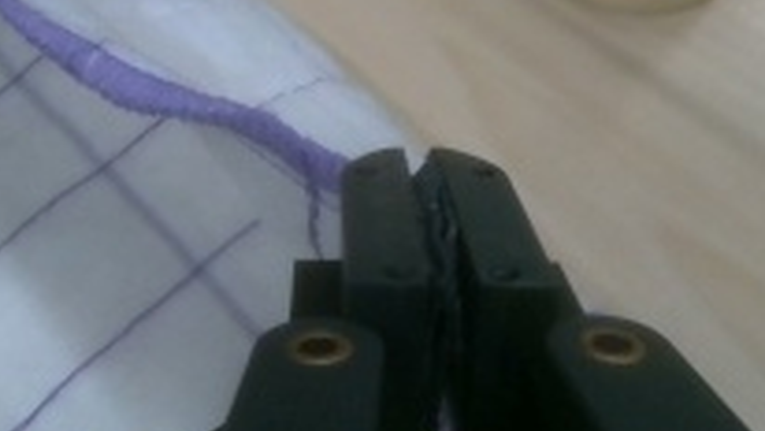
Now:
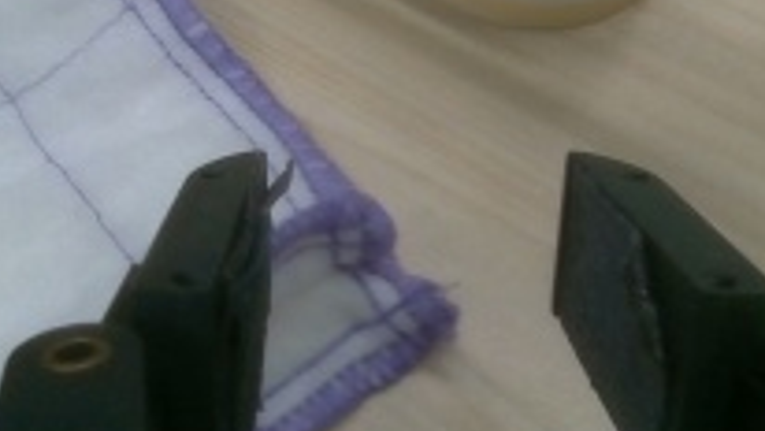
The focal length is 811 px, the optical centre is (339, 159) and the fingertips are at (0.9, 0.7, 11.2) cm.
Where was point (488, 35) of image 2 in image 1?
[595, 12]
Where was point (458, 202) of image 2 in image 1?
[557, 114]
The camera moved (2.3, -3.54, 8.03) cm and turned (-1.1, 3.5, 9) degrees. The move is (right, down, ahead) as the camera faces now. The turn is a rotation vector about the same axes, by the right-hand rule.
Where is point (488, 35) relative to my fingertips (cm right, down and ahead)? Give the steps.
In image 1: (595, 12)
Lens distortion: small
Corrected for the turn = (595, 12) rotated by (1.1, -3.5, -9) degrees = (516, -36)
Disparity in y = -36 − 35 = -71 px
Pixels from centre = -36 − 159 = -195 px
Depth = (focal length × move down − pixels from centre × move ahead) / disparity = (811 × (-3.54) − (-195) × 8.03) / (-71) = (-2870.94 − (-1565.85)) / (-71) = -1305.09 / (-71) = 18.4 cm
Right of the camera = (x − centre x) × depth / focal length = (488 − 339) × 18.4 / 811 = 3.4 cm
Down from the camera = (y − centre y) × depth / focal length = (35 − 159) × 18.4 / 811 = -2.8 cm
Offset = (right, down, depth) − fingertips = (3.4, -2.8, 18.4) − (0.9, 0.7, 11.2) = (2.5, -3.5, 7.2) cm
Between the fingers? no
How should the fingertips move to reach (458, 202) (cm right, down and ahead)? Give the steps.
In image 1: (557, 114)
Lens distortion: small
Corrected for the turn = (557, 114) rotated by (1.1, -3.5, -9) degrees = (494, 70)
Disparity in y = 70 − 202 = -132 px
Pixels from centre = 70 − 159 = -89 px
Depth = (focal length × move down − pixels from centre × move ahead) / disparity = (811 × (-3.54) − (-89) × 8.03) / (-132) = (-2870.94 − (-714.67)) / (-132) = -2156.27 / (-132) = 16.3 cm
Right of the camera = (x − centre x) × depth / focal length = (458 − 339) × 16.3 / 811 = 2.4 cm
Down from the camera = (y − centre y) × depth / focal length = (202 − 159) × 16.3 / 811 = 0.9 cm
Offset = (right, down, depth) − fingertips = (2.4, 0.9, 16.3) − (0.9, 0.7, 11.2) = (1.5, 0.2, 5.1) cm
Between the fingers? no
